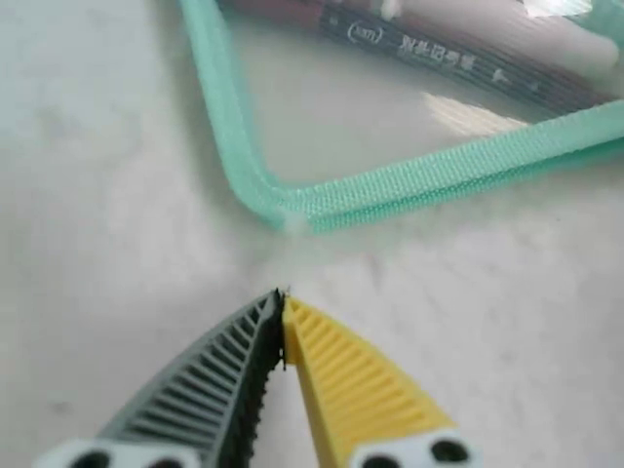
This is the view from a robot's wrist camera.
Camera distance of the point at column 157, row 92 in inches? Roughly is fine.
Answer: 6 inches.
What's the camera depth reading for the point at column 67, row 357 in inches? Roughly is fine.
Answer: 6 inches.
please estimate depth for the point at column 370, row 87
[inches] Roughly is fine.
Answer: 7 inches.
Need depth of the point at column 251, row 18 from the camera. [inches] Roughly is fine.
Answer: 7 inches.
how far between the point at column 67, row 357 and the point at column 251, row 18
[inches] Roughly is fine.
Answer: 6 inches.
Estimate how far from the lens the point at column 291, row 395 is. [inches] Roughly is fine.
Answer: 6 inches.
